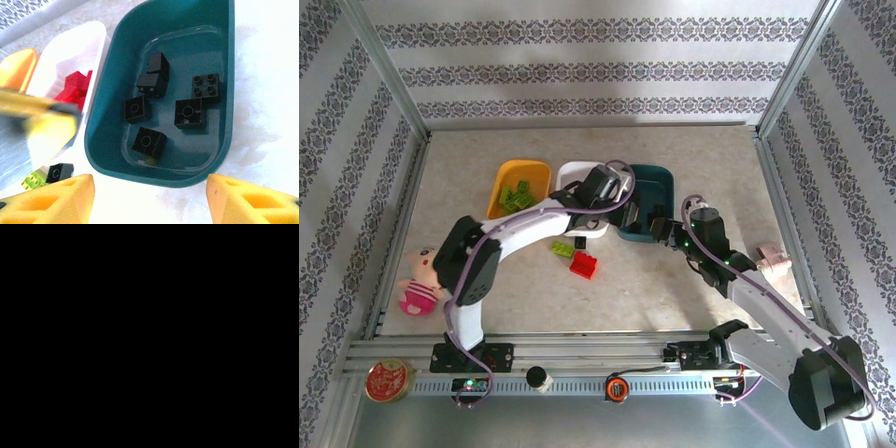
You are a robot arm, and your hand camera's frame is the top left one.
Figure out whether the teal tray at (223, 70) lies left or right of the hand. For the teal tray at (223, 70), it's right.
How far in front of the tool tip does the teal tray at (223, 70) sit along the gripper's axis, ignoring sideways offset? Approximately 6.5 inches.
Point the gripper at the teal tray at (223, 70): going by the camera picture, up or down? Up, as the camera sees it.
